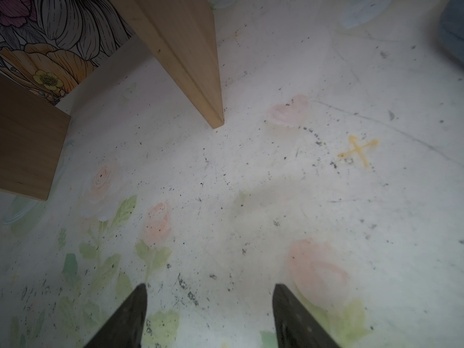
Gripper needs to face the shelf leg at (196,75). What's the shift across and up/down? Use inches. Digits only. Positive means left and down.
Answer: (0.4, -3.5)
